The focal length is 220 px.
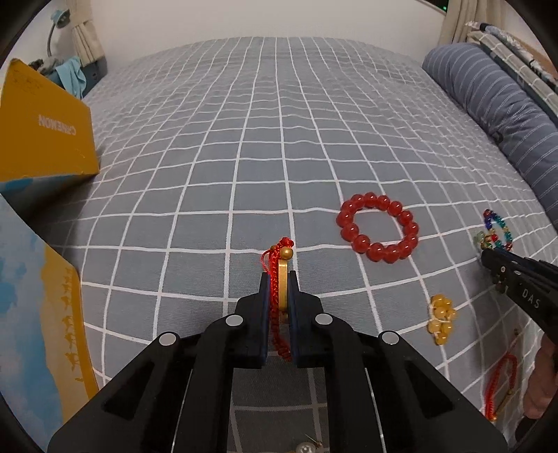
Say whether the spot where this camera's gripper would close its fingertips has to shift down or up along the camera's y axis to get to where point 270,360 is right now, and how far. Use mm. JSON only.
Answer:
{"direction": "down", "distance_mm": 43}

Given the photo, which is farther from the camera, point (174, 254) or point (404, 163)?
point (404, 163)

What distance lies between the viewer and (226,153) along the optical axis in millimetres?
228

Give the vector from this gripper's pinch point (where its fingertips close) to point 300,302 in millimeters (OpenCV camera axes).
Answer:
(11, -2, -38)

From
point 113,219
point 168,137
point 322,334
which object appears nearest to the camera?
point 322,334

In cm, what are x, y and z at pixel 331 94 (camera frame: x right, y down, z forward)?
(10.9, -26.9, 35.9)

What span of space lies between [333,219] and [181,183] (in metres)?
0.150

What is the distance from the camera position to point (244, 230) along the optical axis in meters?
0.166

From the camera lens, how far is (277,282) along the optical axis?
11.6 cm

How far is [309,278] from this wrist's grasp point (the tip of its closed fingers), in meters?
0.025

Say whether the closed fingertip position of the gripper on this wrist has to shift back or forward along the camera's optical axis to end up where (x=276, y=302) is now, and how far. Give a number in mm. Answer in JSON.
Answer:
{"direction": "back", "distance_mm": 18}

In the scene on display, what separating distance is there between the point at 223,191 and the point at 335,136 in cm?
16.8

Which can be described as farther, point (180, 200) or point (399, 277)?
point (180, 200)

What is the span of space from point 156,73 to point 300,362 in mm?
827

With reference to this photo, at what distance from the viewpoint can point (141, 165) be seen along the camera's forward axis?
0.729ft

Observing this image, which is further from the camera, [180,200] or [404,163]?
[404,163]

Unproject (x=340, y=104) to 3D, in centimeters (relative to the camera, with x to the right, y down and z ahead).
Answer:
(11.5, -22.8, 33.2)

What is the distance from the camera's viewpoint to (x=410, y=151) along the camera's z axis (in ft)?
0.825

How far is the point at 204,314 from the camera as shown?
0.126 metres

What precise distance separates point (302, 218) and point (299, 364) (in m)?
0.123

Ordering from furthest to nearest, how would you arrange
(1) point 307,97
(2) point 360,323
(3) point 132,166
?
(1) point 307,97
(3) point 132,166
(2) point 360,323

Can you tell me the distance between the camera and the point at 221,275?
143 mm

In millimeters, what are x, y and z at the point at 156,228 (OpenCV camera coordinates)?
(-103, 0, 164)

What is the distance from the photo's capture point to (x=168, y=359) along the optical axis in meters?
0.054

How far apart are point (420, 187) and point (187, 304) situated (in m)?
0.255

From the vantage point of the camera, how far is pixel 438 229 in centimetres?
16.9

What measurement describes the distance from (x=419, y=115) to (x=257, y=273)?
0.479 metres
